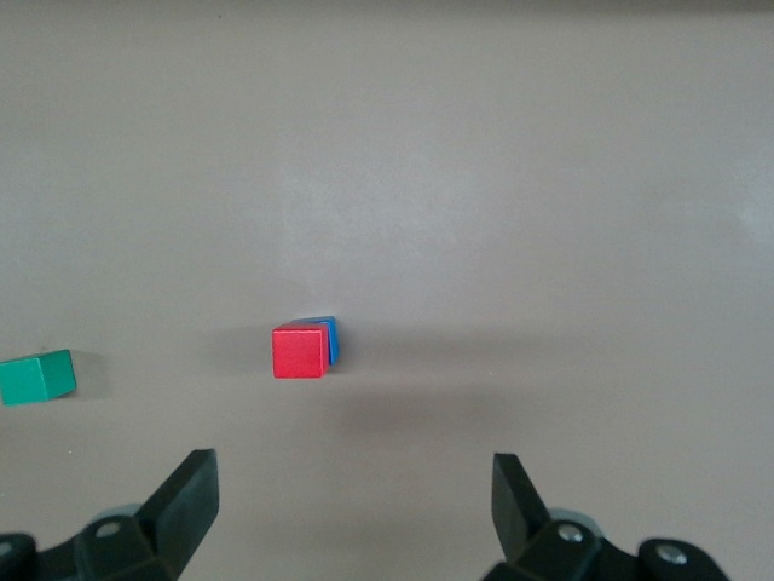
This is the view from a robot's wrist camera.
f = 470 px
Q1. From the camera's spot, on which side of the green cube at (36, 378) should I tell someone to look for the red block at (299, 344), left or right?
A1. Right

Q2. In a horizontally flipped copy of this image, which side of the green cube at (36, 378) would the blue block at (331, 350) be on, left or right?
A2. Left

